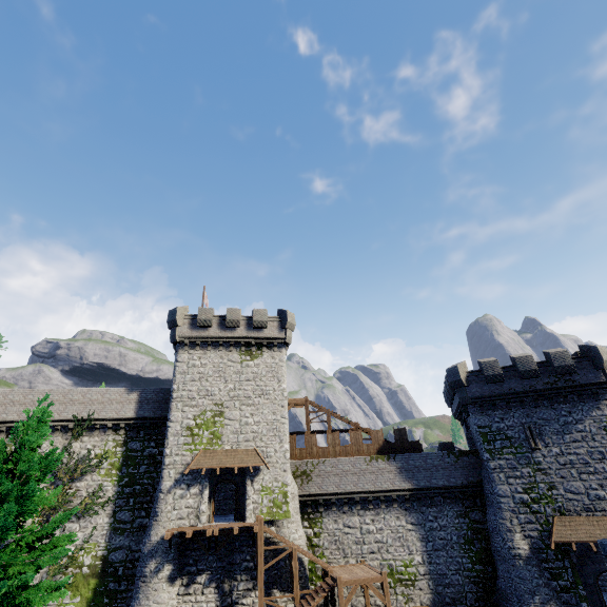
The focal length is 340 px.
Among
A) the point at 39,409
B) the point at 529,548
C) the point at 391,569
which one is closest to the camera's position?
the point at 39,409

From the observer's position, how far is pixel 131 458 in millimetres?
27882

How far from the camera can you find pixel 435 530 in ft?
89.4

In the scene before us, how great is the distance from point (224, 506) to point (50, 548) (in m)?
24.2

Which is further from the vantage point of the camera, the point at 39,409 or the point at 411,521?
the point at 411,521

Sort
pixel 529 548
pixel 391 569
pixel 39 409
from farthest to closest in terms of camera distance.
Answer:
1. pixel 391 569
2. pixel 529 548
3. pixel 39 409

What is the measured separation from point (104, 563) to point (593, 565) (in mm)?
33821

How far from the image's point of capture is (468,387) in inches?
1153

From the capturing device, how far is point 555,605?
22635mm

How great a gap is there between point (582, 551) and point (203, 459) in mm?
27041

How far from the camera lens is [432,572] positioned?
2608cm

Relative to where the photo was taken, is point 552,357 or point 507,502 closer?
point 507,502

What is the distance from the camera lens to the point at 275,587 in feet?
76.5

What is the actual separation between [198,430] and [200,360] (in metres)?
5.79

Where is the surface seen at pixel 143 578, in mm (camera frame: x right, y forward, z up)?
(-10537, 22211, -18116)

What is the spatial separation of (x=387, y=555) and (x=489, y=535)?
779cm

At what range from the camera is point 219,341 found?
3060 cm

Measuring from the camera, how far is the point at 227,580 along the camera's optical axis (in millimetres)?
23455

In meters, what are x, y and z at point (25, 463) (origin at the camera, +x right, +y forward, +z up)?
(-8.68, 10.35, -5.02)

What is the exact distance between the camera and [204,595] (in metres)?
22.8

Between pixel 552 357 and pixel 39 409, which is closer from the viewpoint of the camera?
pixel 39 409

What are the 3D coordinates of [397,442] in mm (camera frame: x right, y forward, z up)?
(8279, 30422, -12403)

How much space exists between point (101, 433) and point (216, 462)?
10.7 m
